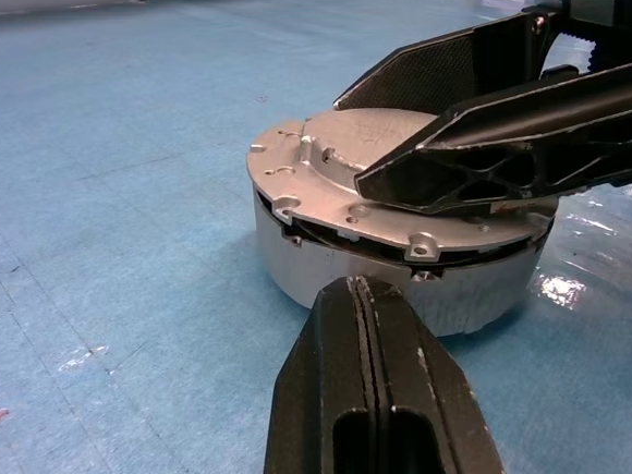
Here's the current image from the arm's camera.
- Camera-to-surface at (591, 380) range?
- 12.0 centimetres
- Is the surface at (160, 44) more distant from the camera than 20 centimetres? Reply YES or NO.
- YES
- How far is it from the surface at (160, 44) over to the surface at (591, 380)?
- 39.8 centimetres
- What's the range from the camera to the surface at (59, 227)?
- 16.3 centimetres
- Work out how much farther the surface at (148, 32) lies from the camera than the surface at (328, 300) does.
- 32.5 centimetres
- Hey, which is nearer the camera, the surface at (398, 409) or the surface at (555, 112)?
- The surface at (398, 409)
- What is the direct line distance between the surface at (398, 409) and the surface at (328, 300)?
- 2.9 centimetres
